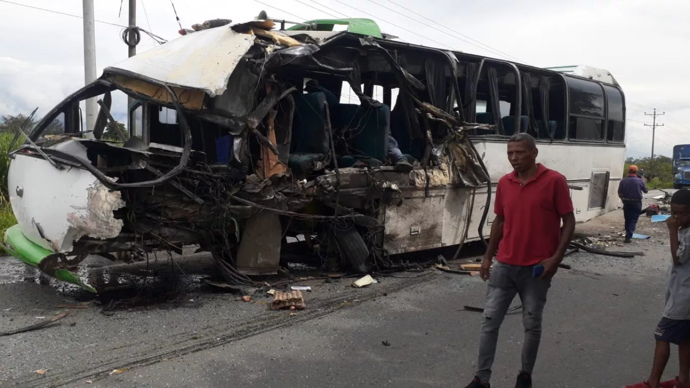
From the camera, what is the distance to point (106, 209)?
4590mm

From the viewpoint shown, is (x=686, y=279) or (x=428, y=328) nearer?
(x=686, y=279)

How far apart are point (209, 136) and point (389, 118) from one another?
212 cm

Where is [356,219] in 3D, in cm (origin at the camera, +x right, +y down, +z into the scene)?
(13, 29, 630)

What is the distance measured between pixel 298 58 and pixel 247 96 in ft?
2.20

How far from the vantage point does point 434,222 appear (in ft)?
23.2

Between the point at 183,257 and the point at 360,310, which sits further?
the point at 183,257

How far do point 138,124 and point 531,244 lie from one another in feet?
16.5

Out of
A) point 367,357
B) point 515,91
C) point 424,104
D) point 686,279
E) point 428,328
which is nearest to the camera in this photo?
point 686,279

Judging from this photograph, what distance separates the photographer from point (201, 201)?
5.12m

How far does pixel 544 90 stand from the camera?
29.0ft

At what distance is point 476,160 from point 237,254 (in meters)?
3.45

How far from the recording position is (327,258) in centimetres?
657

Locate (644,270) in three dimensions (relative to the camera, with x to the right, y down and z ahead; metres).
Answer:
(3.95, 1.00, 7.30)

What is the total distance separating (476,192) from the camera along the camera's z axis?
24.8 ft

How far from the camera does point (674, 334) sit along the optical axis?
3322 millimetres

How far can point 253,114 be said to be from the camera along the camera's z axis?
214 inches

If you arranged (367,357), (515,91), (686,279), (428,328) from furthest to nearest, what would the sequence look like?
(515,91) > (428,328) > (367,357) > (686,279)

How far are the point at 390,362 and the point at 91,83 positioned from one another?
14.0 ft

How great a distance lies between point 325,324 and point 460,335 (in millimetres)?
1124

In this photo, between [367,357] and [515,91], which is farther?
[515,91]

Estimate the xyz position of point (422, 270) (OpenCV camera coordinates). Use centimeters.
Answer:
(96, 96, 693)

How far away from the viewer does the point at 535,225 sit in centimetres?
326
